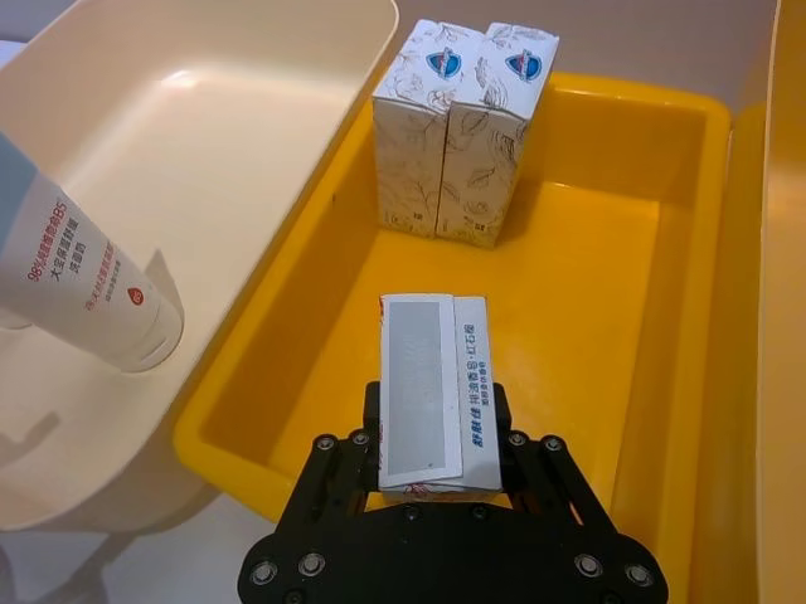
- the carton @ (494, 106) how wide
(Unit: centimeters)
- 3.4 centimeters
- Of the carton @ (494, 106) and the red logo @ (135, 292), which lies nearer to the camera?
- the carton
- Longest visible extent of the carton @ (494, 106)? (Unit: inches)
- 4.4 inches
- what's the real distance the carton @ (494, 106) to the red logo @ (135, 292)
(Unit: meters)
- 0.197 meters
